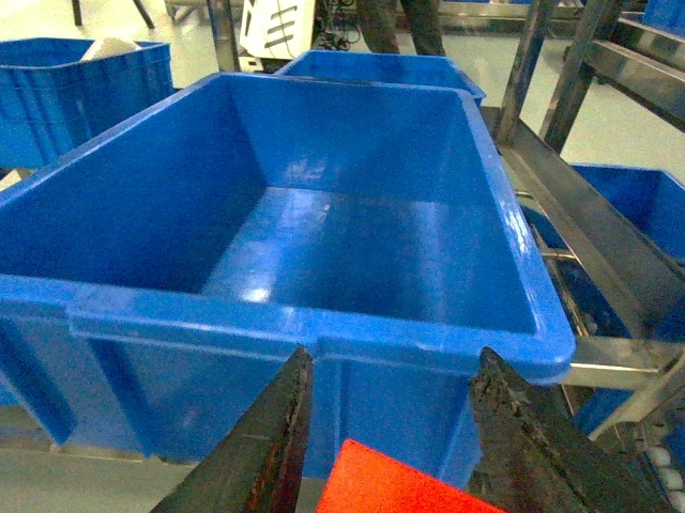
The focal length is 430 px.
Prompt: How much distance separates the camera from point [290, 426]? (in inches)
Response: 3.0

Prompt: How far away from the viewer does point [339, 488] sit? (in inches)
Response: 3.2

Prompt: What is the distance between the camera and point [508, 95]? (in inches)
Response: 37.7

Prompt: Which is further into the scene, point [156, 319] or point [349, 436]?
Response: point [349, 436]

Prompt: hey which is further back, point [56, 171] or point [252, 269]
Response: point [252, 269]

